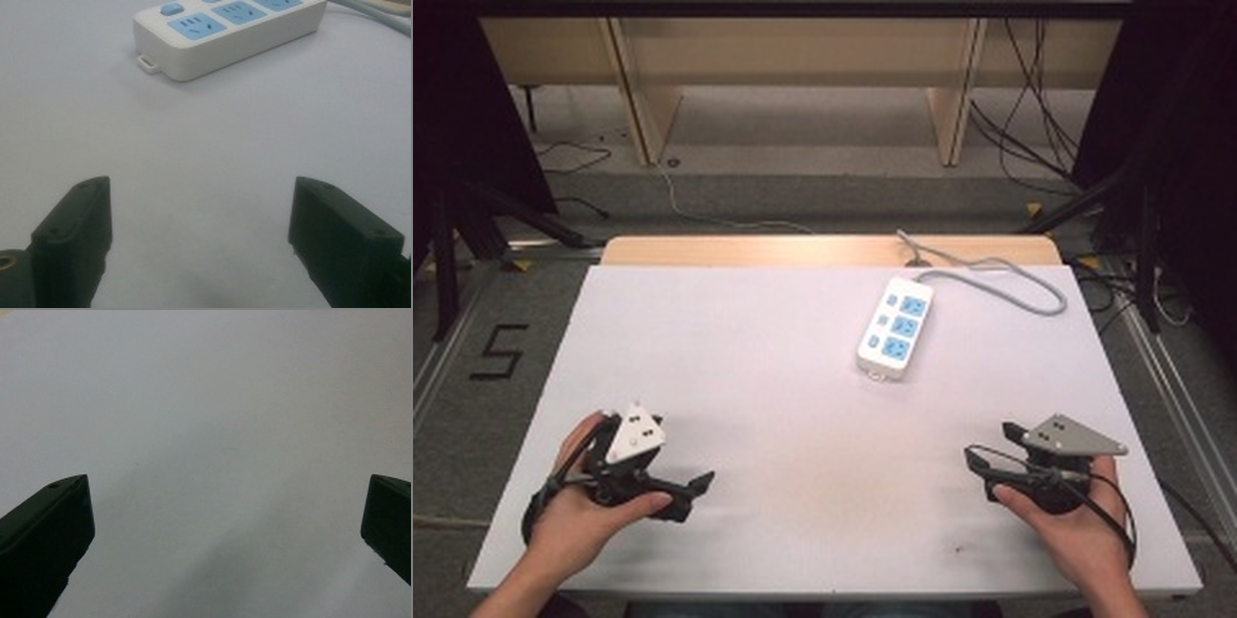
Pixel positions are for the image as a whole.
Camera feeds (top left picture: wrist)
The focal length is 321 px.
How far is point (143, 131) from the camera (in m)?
0.206
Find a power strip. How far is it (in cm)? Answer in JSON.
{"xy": [230, 28], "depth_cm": 23.6}
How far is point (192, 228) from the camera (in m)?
0.161
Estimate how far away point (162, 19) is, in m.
0.245
